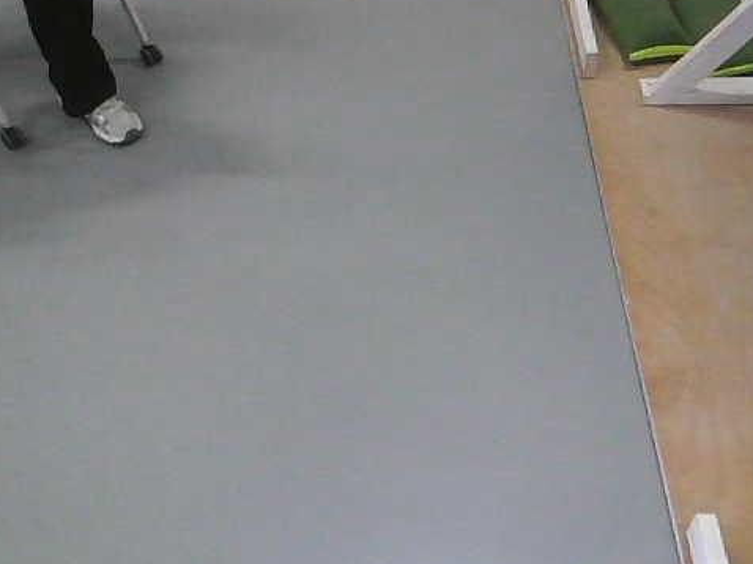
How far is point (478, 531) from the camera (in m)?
1.34
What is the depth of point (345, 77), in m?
2.18
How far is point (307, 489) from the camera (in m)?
1.39
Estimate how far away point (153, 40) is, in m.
2.33
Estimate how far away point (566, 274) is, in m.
1.71
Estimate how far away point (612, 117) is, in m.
2.03
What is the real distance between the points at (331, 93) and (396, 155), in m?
0.31
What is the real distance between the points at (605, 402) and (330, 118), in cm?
107.0
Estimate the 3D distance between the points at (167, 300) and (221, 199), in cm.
31.7
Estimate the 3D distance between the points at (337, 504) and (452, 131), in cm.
105.0
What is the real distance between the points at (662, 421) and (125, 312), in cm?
113.8
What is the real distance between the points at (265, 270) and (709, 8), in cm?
152.0
